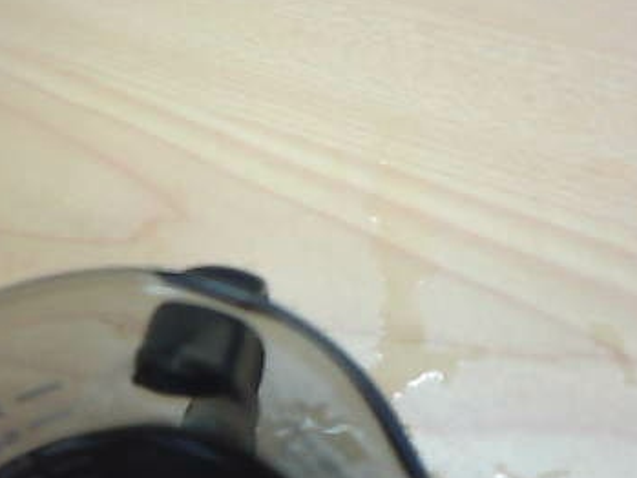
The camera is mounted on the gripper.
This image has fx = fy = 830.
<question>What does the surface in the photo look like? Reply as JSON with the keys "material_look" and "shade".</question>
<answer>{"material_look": "wood grain", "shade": "pale"}</answer>
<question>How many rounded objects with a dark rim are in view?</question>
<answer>Just one</answer>
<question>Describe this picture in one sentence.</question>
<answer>A see-through, rounded object with a dark rim and black parts is partly in view at the lower left, with wet patches on the pale wood-grain surface beside it.</answer>
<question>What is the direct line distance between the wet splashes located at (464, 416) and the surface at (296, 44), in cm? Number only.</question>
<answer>11.5</answer>
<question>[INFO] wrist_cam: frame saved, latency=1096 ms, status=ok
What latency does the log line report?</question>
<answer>1096 ms</answer>
